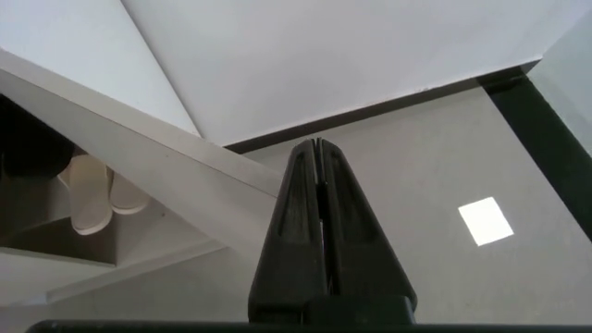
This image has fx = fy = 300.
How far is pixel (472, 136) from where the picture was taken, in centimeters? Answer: The depth is 106.9 cm.
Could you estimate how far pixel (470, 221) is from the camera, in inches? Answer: Roughly 38.3 in from the viewpoint.
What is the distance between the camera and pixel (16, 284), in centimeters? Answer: Its depth is about 66.7 cm.
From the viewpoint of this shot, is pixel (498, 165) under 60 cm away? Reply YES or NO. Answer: NO
